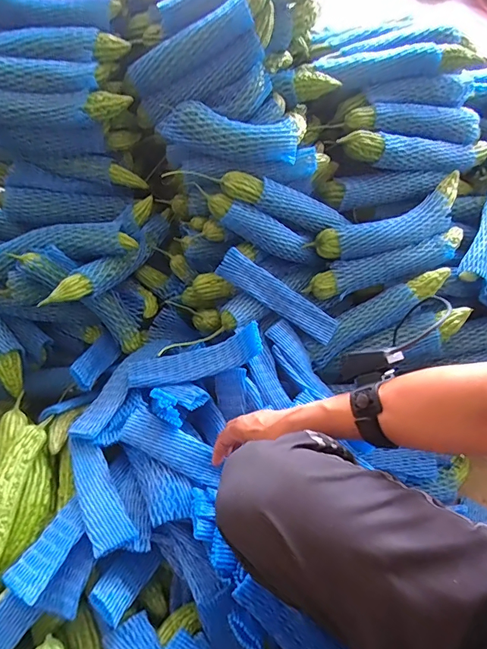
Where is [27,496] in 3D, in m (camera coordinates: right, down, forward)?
(-0.308, 0.245, 0.611)

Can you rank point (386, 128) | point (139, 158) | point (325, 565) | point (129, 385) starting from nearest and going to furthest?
1. point (325, 565)
2. point (129, 385)
3. point (386, 128)
4. point (139, 158)

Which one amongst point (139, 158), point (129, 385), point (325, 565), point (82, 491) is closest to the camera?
point (325, 565)

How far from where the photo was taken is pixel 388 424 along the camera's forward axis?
1.492 ft

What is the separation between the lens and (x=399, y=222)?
0.776m

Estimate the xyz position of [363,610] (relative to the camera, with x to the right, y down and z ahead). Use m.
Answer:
(0.104, 0.249, 0.371)

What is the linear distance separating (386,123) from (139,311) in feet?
1.882

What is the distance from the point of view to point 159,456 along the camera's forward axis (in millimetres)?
626

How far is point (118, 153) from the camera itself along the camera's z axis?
84.4cm

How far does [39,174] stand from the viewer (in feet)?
2.583

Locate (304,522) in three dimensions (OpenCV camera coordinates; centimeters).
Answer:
(5.4, 17.4, 37.7)

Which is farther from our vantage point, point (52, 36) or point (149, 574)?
point (52, 36)

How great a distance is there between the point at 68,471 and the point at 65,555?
132 millimetres

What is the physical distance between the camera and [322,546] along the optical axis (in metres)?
0.374

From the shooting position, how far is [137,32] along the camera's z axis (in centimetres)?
77.2

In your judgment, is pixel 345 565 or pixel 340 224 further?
pixel 340 224

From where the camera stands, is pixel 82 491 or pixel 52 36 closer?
pixel 82 491

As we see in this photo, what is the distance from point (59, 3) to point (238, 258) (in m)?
0.537

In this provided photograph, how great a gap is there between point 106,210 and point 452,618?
2.605 feet

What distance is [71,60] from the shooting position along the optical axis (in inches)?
28.27

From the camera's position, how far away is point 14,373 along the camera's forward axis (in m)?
0.770

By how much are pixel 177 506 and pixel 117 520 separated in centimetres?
8.4

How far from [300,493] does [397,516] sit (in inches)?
3.68
